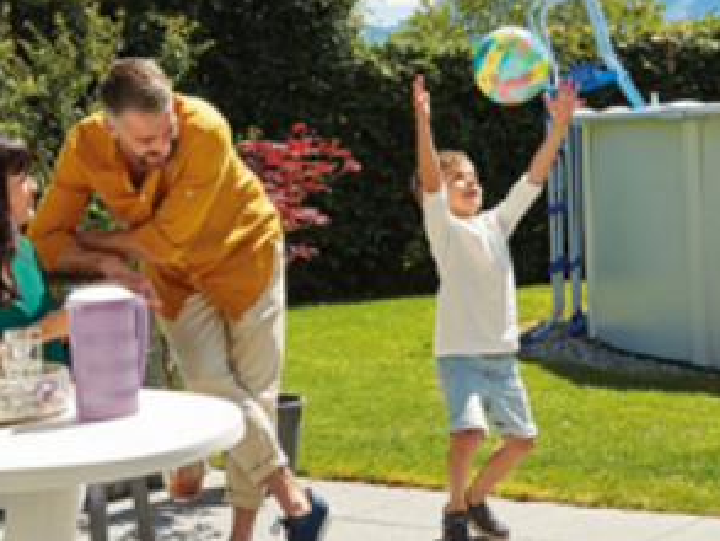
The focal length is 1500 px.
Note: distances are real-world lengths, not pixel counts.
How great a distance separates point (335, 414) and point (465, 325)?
3373 millimetres

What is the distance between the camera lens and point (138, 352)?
3.28 m

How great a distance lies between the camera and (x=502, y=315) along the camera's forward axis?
5.52m

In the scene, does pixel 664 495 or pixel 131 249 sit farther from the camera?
pixel 664 495

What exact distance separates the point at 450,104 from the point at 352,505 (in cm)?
976

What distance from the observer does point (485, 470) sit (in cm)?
557

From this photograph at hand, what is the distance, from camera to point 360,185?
50.7 feet

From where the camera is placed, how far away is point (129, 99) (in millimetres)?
4678

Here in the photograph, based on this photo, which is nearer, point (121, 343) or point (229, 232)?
point (121, 343)

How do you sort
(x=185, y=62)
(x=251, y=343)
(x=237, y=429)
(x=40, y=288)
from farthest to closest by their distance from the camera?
(x=185, y=62), (x=251, y=343), (x=40, y=288), (x=237, y=429)

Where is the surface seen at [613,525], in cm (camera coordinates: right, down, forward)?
(100, 100, 593)

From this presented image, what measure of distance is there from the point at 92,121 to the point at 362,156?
1034cm

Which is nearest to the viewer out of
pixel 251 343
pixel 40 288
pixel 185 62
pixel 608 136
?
pixel 40 288

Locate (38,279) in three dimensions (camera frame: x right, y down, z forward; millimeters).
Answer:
(-956, 25, 4434)

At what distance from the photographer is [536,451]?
7349 millimetres

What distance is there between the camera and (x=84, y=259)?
4.92 metres

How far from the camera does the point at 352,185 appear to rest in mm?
15421

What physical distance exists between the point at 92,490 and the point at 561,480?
3.03 meters

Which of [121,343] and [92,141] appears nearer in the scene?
[121,343]

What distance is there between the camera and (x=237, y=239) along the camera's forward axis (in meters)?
5.17

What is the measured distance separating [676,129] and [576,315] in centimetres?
224

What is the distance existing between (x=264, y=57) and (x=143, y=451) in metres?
12.2

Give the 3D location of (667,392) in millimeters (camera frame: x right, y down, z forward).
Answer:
(1854, 734, 9064)
